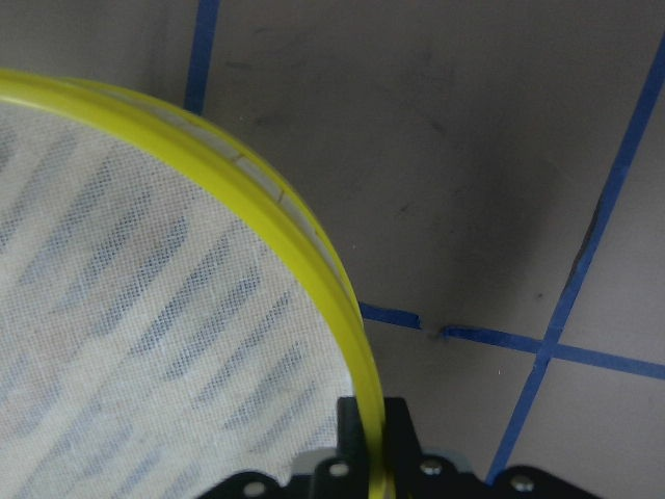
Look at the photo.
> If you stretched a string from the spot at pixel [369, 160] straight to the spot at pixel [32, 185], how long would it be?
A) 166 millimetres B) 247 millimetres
A
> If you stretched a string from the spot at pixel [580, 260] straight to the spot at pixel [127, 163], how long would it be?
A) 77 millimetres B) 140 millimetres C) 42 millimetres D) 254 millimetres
D
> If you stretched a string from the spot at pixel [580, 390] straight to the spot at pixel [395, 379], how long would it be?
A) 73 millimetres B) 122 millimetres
B
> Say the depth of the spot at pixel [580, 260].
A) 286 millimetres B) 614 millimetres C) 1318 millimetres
A
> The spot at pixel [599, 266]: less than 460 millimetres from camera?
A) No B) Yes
B
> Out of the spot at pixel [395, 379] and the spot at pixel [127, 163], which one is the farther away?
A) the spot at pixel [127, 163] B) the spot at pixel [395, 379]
B
